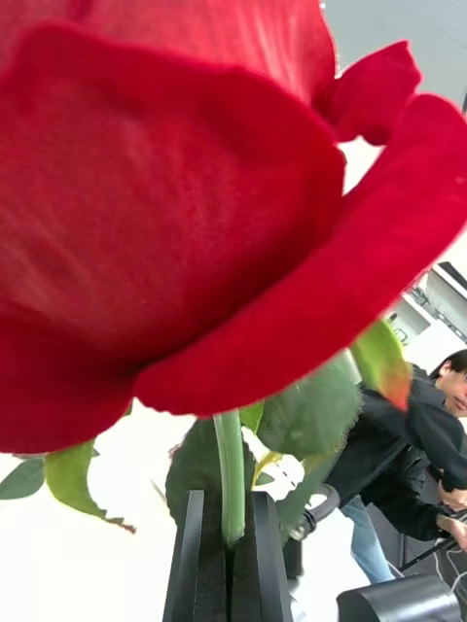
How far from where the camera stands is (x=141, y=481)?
24.46 inches

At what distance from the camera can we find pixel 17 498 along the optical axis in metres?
0.467

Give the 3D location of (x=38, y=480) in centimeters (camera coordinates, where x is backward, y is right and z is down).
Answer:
(-49.8, -25.4, 22.4)

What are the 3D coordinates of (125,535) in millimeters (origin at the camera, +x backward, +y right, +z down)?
(-531, -148, 317)

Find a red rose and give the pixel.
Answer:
(184, 194)

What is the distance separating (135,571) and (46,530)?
134 mm

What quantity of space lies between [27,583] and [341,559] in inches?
26.74

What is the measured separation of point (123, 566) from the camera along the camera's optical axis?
497mm

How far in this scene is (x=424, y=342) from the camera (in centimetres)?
264.0

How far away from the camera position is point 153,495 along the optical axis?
618 mm

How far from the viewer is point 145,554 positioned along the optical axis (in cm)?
53.1

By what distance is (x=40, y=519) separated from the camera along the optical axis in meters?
0.469

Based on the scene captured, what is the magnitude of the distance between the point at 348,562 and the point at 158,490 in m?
0.520

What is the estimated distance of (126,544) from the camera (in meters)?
0.523
